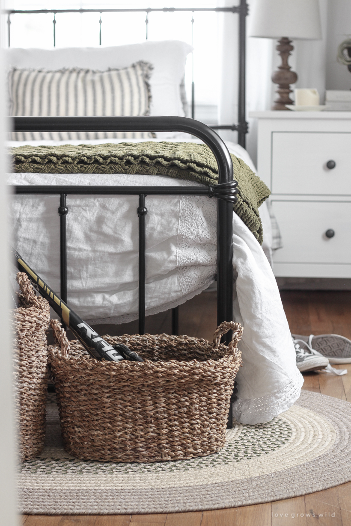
Tell me whether the striped throw pillow @ <80, 98> is closer to the camera than the green knit blanket. Write 1 for yes and 0 for no. 0
Tell me whether the white pillow @ <118, 59> is closer to the camera than the woven seagrass basket @ <145, 397>. Write 1 for yes and 0 for no. 0
Tell me whether the surface at <140, 14> is closer to the camera than the surface at <208, 400>. Write 1 for yes and 0 for no. 0
Tell me whether the surface at <170, 275> is closer to the camera than the surface at <340, 190>. Write 1 for yes and 0 for no. 1
Say how far the woven seagrass basket @ <145, 397> is from the striped throw pillow @ <80, 98>. [m] No need to be exact. Best guess: 1.5 m.
What's the distance between the green knit blanket @ <148, 164> and the white pillow @ <118, 59> in m? No need to be exact. It's about 1.3 m.
How far are the surface at <140, 14> and the surface at <340, 190> from each other in m? No need to be exact. Best guess: 1.2 m.
